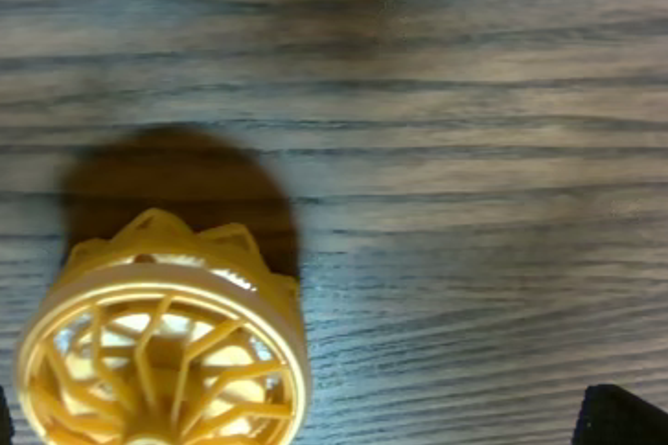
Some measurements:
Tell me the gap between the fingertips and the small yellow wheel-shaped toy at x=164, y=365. It measures 2.1 centimeters.
